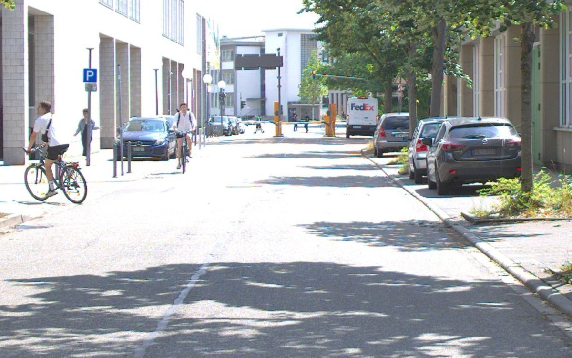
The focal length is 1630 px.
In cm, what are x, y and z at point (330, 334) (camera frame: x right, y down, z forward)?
(31, 109, 1160)

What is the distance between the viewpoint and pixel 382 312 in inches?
510

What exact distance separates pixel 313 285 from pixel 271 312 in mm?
2114

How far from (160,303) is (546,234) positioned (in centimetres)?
856

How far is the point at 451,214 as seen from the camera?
85.2ft

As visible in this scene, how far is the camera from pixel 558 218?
23.0 m

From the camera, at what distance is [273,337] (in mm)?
11413

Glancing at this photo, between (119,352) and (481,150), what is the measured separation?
20.4 meters

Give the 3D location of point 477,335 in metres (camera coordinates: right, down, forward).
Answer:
(1.37, 1.11, 11.66)

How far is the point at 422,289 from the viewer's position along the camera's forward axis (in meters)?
14.6

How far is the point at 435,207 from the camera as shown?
27.8 metres

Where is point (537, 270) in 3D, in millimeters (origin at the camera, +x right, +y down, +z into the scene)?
(2493, 901, 16147)

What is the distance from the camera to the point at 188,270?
1629cm

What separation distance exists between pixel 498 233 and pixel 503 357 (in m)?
10.8

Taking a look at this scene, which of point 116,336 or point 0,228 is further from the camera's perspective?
point 0,228

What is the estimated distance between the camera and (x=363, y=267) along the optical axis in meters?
16.7

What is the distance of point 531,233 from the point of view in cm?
2093

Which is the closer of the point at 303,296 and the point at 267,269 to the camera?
the point at 303,296

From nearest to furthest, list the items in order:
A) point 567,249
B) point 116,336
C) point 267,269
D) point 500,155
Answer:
point 116,336, point 267,269, point 567,249, point 500,155

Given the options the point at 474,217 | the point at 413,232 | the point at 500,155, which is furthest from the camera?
the point at 500,155

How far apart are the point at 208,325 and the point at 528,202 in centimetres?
1241

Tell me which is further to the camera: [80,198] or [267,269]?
[80,198]

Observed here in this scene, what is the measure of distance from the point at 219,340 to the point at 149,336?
0.61 metres
